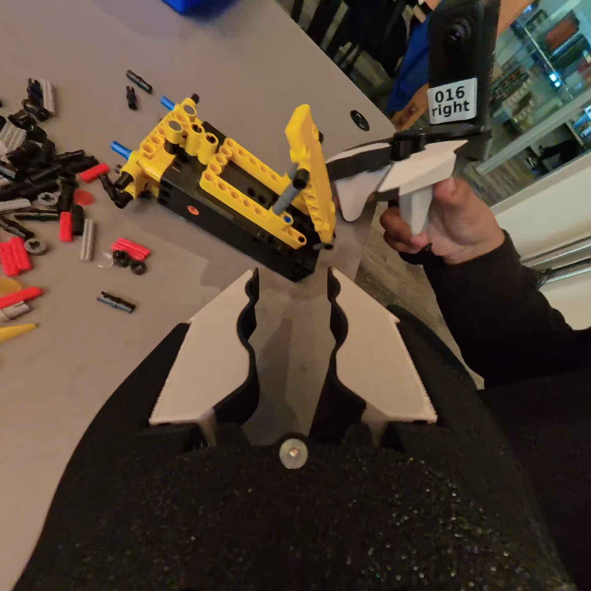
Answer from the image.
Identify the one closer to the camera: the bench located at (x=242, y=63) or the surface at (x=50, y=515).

The surface at (x=50, y=515).

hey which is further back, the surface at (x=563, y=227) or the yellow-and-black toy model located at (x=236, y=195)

The surface at (x=563, y=227) sits farther back.

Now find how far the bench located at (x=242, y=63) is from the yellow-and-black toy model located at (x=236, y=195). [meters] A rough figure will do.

Somewhere around 0.20 meters.

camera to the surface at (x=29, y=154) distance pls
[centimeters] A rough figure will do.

13 centimeters from the camera.

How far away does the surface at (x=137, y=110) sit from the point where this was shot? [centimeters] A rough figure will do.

Looks like 17 centimeters.

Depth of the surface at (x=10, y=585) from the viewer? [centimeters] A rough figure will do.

Somewhere near 9 centimeters.

